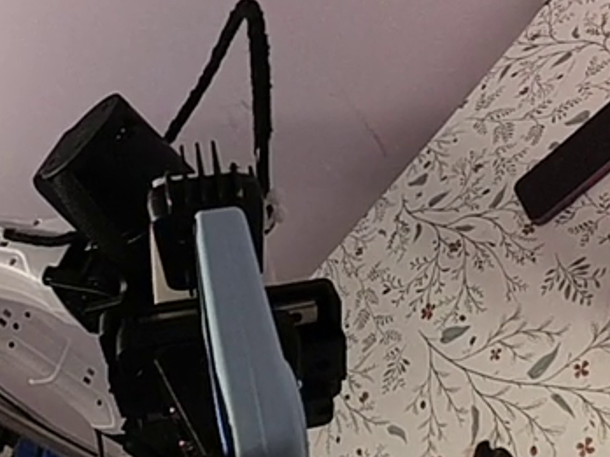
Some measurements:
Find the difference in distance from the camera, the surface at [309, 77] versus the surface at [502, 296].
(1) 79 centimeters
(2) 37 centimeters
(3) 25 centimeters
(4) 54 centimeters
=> 3
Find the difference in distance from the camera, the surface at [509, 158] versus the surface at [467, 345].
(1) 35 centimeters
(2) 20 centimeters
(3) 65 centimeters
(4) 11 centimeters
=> 4
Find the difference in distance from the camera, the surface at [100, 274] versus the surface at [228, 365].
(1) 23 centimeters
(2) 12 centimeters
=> 1
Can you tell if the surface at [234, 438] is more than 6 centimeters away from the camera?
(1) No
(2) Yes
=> 2
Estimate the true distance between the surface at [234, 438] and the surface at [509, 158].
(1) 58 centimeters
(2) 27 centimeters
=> 1
